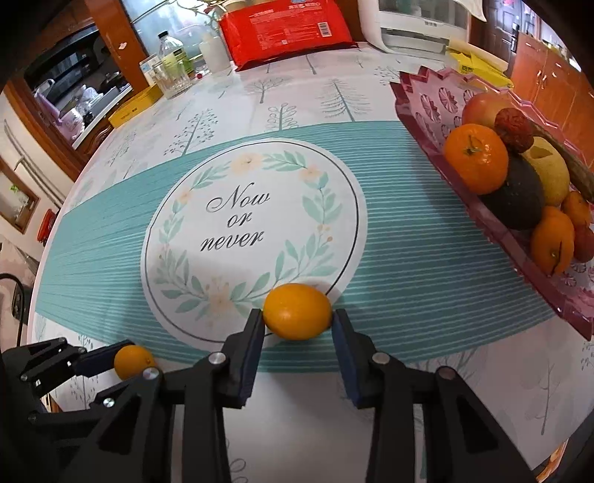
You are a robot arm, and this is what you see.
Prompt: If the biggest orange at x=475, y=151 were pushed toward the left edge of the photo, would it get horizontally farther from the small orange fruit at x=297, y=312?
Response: no

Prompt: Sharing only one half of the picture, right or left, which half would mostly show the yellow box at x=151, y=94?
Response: left

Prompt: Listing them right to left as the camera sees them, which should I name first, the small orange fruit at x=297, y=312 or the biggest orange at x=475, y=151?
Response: the biggest orange

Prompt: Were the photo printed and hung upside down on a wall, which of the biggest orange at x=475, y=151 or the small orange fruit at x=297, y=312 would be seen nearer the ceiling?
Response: the small orange fruit

